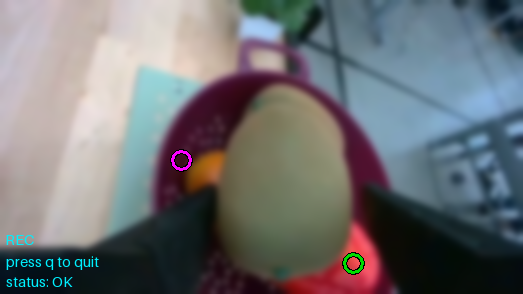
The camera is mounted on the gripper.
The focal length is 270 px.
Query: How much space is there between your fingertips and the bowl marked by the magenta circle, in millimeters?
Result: 55
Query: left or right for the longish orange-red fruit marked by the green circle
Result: right
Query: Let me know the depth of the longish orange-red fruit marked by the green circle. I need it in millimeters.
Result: 127
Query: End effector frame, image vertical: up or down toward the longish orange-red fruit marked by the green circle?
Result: down
